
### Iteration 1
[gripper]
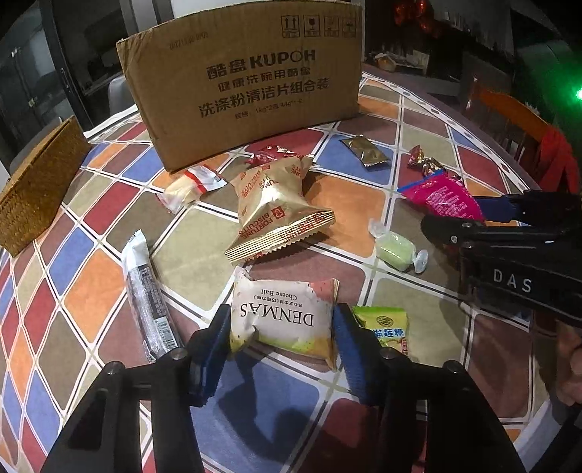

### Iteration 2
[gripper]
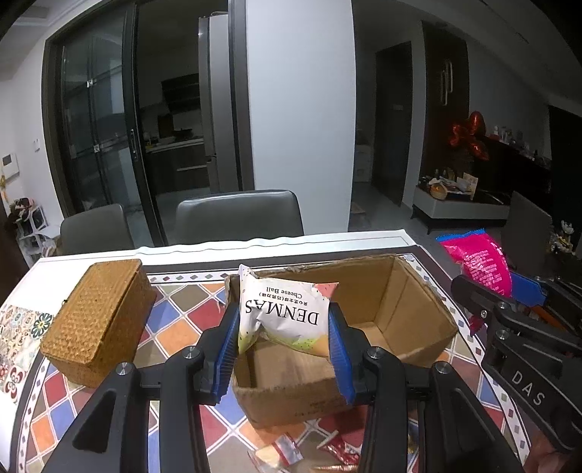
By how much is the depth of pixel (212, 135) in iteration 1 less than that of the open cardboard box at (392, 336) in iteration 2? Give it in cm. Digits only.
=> 11.5

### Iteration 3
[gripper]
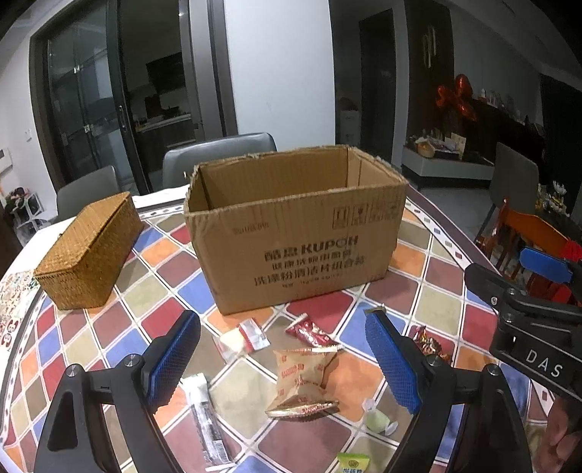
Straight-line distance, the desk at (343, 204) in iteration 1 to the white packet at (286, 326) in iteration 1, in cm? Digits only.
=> 10.5
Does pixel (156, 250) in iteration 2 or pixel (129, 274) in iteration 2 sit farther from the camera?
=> pixel (156, 250) in iteration 2
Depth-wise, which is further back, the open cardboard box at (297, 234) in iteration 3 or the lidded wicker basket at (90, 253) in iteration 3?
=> lidded wicker basket
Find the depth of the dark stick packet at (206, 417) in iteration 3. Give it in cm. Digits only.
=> 16.1
